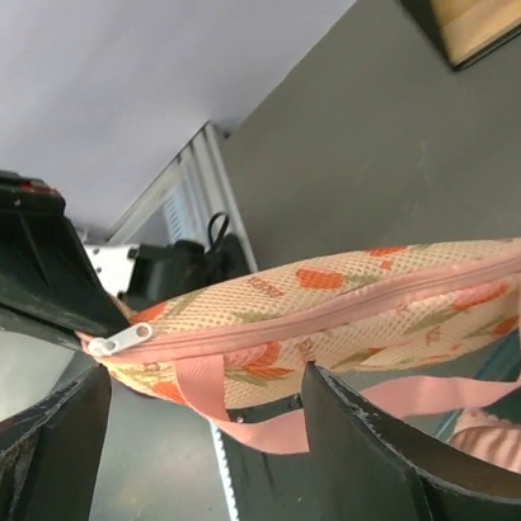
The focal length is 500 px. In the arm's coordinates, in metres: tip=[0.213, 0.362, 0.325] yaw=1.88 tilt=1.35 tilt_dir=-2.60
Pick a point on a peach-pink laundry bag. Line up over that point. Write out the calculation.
Peach-pink laundry bag: pixel (358, 305)
Going straight down, the gripper lands at: (514, 451)
Offset right in the picture ~ 0.011 m (measured parallel to the ground, though from here the point appears left of the landing spot)
Offset up in the picture ~ 0.043 m
Picture right, in the arm's axes = (cos(yaw), sin(yaw)) = (cos(1.88), sin(1.88)) = (-0.304, 0.953)
Picture up, in the arm's axes = (-sin(yaw), cos(yaw)) = (-0.953, -0.304)
Move = offset right * picture right + offset up * picture up = 0.011 * (-0.304, 0.953) + 0.043 * (-0.953, -0.304) = (-0.044, -0.003) m
Target = tip + move = (0.213, 0.362) + (-0.044, -0.003) = (0.169, 0.359) m
Distance to move = sqrt((-0.044)**2 + (-0.003)**2) = 0.044 m
Lined up to begin with (within 0.02 m)? 0.044 >= 0.02, so no
